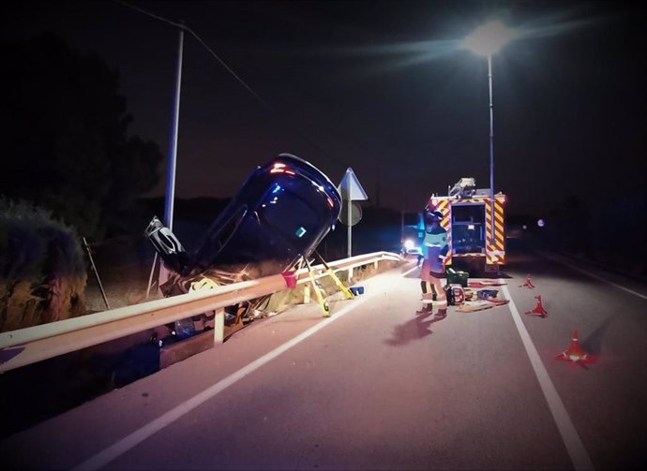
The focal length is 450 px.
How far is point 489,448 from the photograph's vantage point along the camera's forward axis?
3.25 meters

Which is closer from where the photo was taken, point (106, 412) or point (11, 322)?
point (106, 412)

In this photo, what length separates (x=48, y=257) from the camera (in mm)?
7332

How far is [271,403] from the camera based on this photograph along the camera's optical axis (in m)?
4.14

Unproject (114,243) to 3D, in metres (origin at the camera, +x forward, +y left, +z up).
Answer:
(26.67, 12.42, -0.50)

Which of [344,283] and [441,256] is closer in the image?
[441,256]

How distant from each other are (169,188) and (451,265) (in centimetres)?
1003

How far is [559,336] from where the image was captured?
6727 millimetres

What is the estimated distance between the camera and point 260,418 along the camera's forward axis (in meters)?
3.80

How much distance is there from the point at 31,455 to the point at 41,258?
481 centimetres

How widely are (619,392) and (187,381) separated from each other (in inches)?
171

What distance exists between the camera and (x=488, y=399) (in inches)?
166

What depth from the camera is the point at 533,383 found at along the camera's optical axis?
4664 mm

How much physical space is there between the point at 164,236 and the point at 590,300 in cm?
940

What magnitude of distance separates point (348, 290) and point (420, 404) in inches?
255

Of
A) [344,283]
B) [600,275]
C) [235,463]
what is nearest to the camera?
[235,463]

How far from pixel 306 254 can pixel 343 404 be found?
133 inches

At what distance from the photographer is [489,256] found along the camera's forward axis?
14953 millimetres

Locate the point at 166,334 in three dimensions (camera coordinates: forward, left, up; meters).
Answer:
(6.93, 2.43, -1.54)

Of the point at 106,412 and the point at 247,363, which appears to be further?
the point at 247,363

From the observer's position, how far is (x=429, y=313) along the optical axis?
865 cm

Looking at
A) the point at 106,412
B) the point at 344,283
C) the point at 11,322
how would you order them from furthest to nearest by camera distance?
the point at 344,283, the point at 11,322, the point at 106,412

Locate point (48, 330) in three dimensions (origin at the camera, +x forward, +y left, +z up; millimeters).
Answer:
(3859, 2370, -816)
